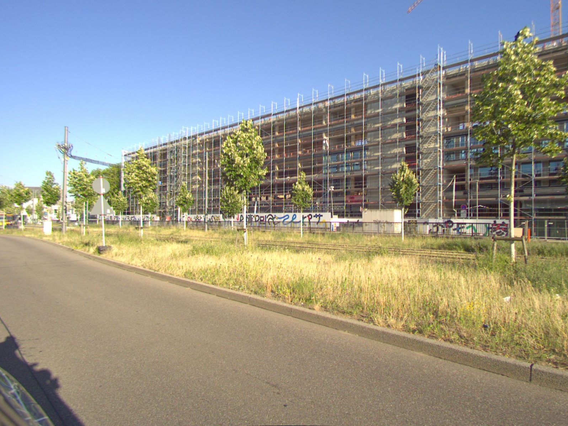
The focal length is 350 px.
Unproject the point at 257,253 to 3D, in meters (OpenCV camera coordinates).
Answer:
(-1.04, 1.54, 13.99)

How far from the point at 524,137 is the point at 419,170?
124 feet

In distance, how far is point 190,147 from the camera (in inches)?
3162

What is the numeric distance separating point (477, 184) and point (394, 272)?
109 feet

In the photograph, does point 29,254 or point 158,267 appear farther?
point 29,254

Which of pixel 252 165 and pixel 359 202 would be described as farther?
pixel 359 202

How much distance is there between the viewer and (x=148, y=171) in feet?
74.0

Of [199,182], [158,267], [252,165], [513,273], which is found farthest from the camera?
[199,182]

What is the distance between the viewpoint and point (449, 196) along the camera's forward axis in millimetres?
43337

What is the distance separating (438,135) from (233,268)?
3975 centimetres

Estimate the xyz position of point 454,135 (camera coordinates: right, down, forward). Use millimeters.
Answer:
(20772, -9168, 42568)

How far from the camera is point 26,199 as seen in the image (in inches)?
1683

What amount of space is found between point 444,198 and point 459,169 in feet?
12.9

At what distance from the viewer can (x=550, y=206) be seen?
36188 mm

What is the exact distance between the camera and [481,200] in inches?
1547

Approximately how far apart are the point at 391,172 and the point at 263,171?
3659 centimetres

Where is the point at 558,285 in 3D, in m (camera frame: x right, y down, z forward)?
(4.90, 1.25, 6.19)

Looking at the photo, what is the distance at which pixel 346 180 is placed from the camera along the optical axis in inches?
2131

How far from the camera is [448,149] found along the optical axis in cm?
4180

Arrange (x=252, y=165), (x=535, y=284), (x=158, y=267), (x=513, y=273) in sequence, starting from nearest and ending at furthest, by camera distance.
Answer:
(x=535, y=284)
(x=513, y=273)
(x=158, y=267)
(x=252, y=165)

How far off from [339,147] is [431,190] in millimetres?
17414

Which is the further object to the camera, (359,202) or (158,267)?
(359,202)

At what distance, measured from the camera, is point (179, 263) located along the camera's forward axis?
34.2 ft
